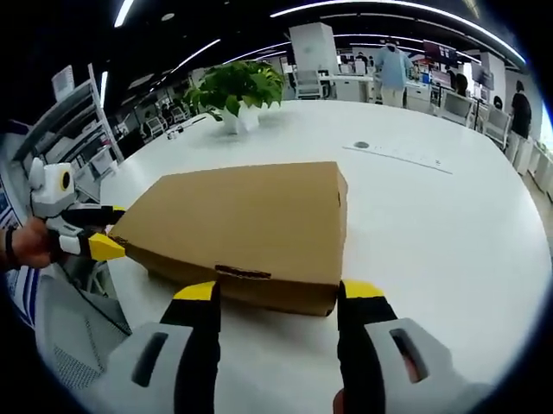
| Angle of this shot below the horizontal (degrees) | 41 |
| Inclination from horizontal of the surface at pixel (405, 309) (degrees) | 0 |
